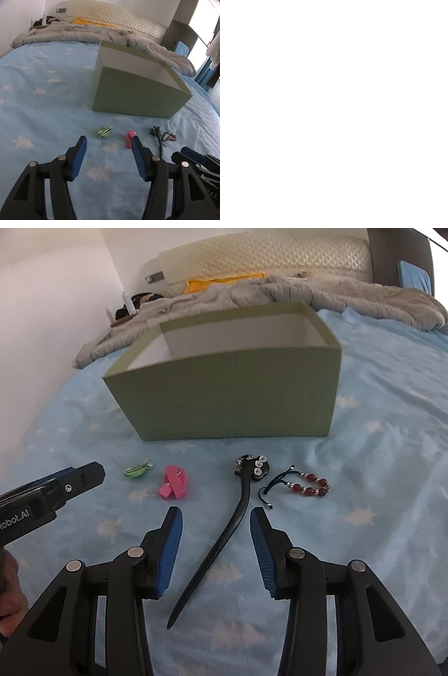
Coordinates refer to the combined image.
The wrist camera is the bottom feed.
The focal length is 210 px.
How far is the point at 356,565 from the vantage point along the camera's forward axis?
0.07 meters

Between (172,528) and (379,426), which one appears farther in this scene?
(379,426)

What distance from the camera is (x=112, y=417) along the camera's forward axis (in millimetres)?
332

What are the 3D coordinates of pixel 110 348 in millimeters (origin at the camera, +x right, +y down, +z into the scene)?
(-409, -386, 629)

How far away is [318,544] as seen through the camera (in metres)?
0.14

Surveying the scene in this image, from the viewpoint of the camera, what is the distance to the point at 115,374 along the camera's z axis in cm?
18.7

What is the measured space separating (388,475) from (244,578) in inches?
6.58

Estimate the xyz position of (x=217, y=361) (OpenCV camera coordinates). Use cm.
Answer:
(-0.5, -7.5, 16.5)

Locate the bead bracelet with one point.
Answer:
(305, 487)

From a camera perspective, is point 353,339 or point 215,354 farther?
point 353,339

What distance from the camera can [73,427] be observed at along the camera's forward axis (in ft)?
1.16

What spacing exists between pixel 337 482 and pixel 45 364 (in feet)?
4.58

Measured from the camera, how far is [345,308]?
0.46 metres

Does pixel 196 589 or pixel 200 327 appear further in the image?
pixel 200 327

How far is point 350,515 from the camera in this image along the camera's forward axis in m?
0.15

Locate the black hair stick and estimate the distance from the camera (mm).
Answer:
(215, 554), 149 mm

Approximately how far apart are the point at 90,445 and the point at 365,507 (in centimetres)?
37.6

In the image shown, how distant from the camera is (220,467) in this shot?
215 mm

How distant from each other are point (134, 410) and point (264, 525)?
19.4 centimetres
